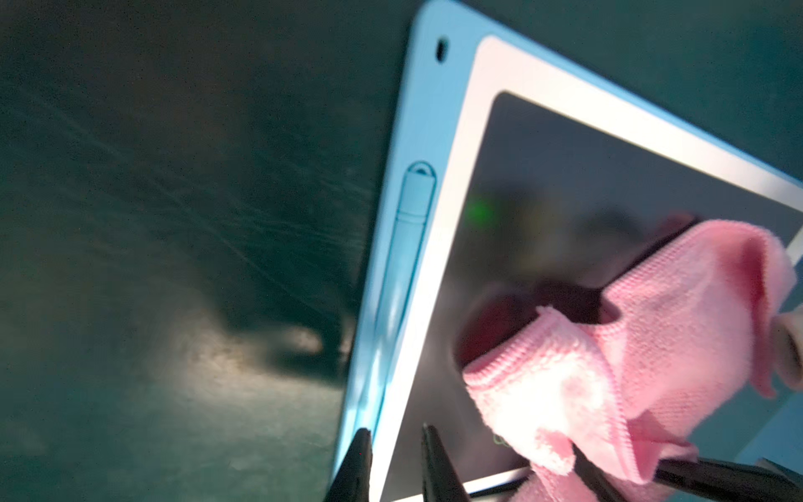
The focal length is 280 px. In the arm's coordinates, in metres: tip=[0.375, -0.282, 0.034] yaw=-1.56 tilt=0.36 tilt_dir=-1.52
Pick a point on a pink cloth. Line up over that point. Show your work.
Pink cloth: pixel (615, 388)
Where the gripper would land: (384, 375)
Gap right in the image ≈ 0.090 m
Gap up in the image ≈ -0.010 m
Image right, in the arm's axes = (cos(yaw), sin(yaw)) = (cos(-1.56), sin(-1.56)) = (0.011, -1.000)
Image up, in the arm's axes = (-sin(yaw), cos(yaw)) = (1.000, 0.011)
Move = gap right * image right + gap up * image up = 0.090 * (0.011, -1.000) + (-0.010) * (1.000, 0.011) = (-0.009, -0.090) m
New position = tip + move = (0.375, -0.282) + (-0.009, -0.090) = (0.366, -0.372) m
Length of the move = sqrt((-0.009)^2 + (-0.090)^2) = 0.090 m
Already lined up (within 0.02 m)? 0.090 >= 0.02, so no
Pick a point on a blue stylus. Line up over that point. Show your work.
Blue stylus: pixel (419, 176)
Where the gripper would land: (384, 375)
Gap right in the image ≈ 0.013 m
Gap up in the image ≈ 0.071 m
Image right, in the arm's axes = (cos(yaw), sin(yaw)) = (cos(-1.56), sin(-1.56)) = (0.011, -1.000)
Image up, in the arm's axes = (-sin(yaw), cos(yaw)) = (1.000, 0.011)
Move = gap right * image right + gap up * image up = 0.013 * (0.011, -1.000) + 0.071 * (1.000, 0.011) = (0.071, -0.012) m
New position = tip + move = (0.375, -0.282) + (0.071, -0.012) = (0.446, -0.294) m
Length of the move = sqrt(0.071^2 + (-0.012)^2) = 0.072 m
Already lined up (within 0.02 m)? 0.072 >= 0.02, so no
